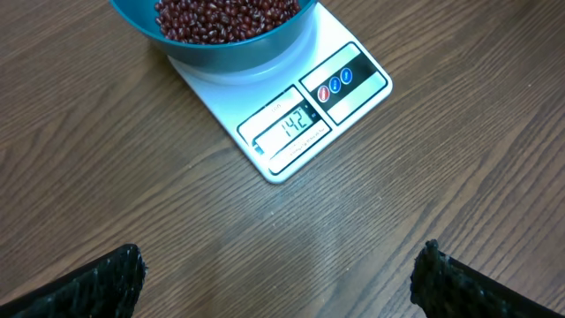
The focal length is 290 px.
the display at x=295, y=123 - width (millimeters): 21
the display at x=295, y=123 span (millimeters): 52
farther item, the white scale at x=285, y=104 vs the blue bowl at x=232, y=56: white scale
